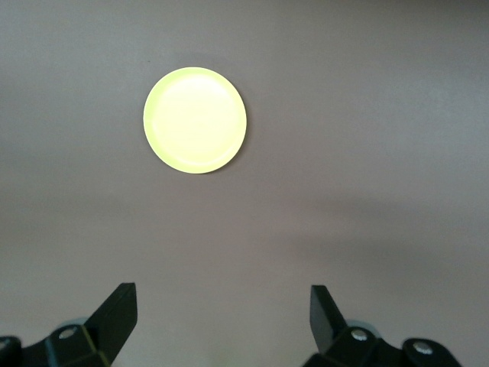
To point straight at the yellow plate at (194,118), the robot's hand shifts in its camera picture up.
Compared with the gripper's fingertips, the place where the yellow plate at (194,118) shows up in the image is higher.
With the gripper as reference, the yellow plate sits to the left.
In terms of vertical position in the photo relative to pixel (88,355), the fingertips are further up.
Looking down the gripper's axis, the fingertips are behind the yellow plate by 38.1 cm.
